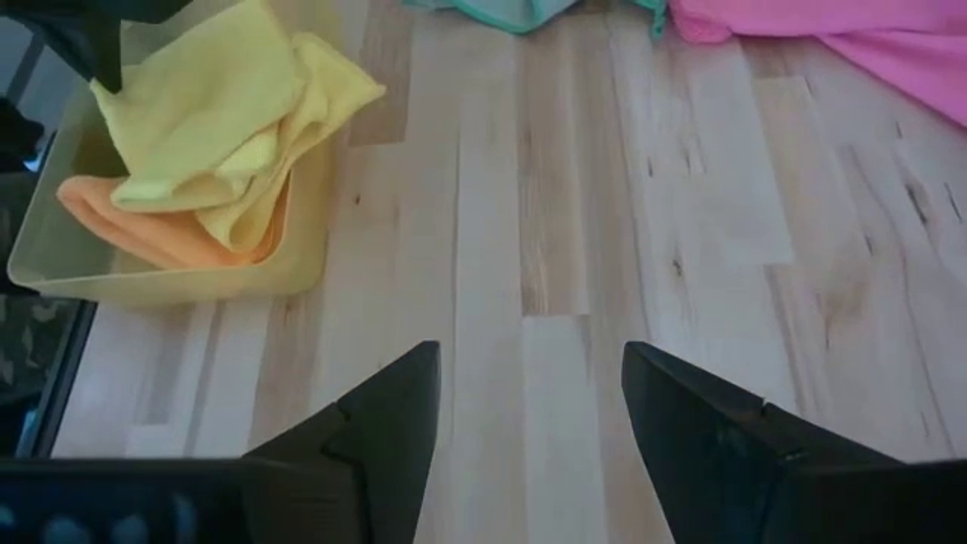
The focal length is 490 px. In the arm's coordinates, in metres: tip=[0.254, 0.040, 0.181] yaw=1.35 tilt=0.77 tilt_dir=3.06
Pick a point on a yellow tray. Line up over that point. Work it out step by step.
Yellow tray: at (289, 263)
Where the gripper would land: (547, 435)
Error right in the picture ≈ -0.155 m
Error up in the picture ≈ 0.100 m
Picture right, in the arm's axes = (cos(yaw), sin(yaw)) = (cos(1.35), sin(1.35)) = (0.219, 0.976)
Picture up, in the arm's axes = (-sin(yaw), cos(yaw)) = (-0.976, 0.219)
Move = error right · picture right + error up · picture up = -0.155 · (0.219, 0.976) + 0.100 · (-0.976, 0.219) = (-0.132, -0.129) m
New position = tip + move = (0.254, 0.040) + (-0.132, -0.129) = (0.122, -0.089) m
Distance to move = √((-0.132)² + (-0.129)²) = 0.185 m
Lined up before moving (within 0.02 m)? 0.185 ≥ 0.02, so no
